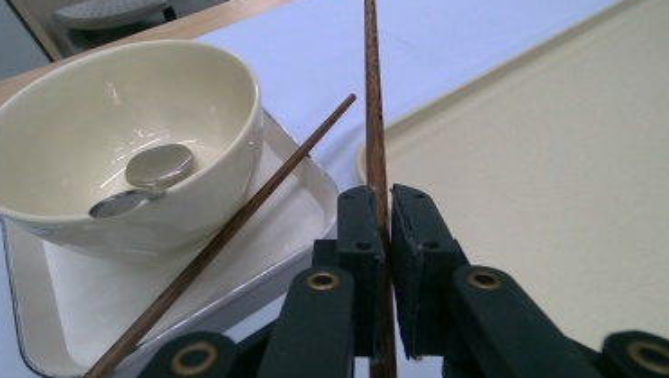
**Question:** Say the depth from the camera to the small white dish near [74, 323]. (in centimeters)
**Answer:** ~18.0 centimeters.

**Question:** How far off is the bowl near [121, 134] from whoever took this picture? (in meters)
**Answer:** ~0.223 meters.

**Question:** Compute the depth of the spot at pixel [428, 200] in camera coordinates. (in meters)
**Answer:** ~0.095 meters.

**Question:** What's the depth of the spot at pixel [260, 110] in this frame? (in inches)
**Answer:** ~6.8 inches.

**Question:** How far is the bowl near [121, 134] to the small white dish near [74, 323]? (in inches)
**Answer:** ~4.0 inches.

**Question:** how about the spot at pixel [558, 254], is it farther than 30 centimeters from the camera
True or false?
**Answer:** False.

